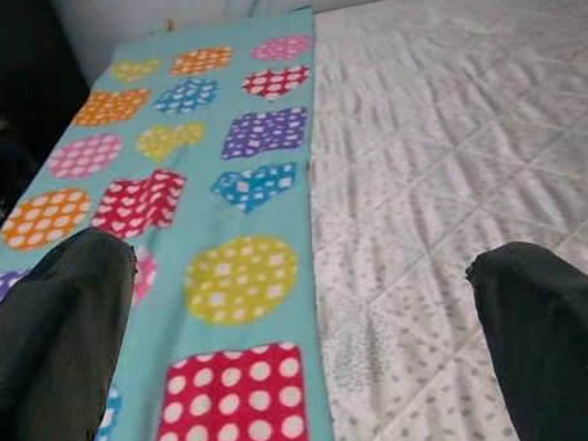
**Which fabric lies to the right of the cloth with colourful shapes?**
A pale quilted fabric with small speckled marks lies to its right.

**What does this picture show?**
Two dark gripper fingers reach over a flat surface covered by a brightly patterned cloth and a pale quilted one.

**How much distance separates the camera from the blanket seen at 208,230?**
0.655 m

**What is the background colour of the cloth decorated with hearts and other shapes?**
Its background is light turquoise.

